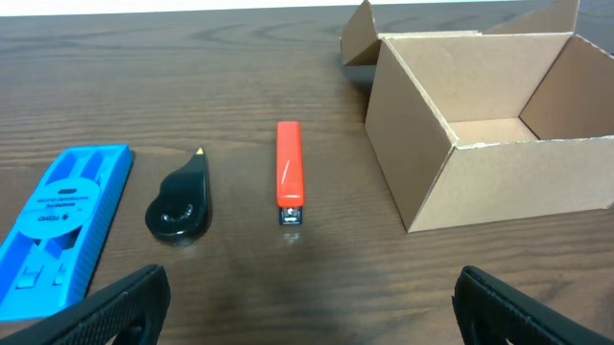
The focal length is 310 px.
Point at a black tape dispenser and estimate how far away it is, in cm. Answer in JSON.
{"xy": [177, 215], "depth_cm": 23.2}
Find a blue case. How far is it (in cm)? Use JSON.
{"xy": [50, 250], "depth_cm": 21.1}
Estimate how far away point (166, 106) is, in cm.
34.7
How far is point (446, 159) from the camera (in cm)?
18.5
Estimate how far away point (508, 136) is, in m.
0.34
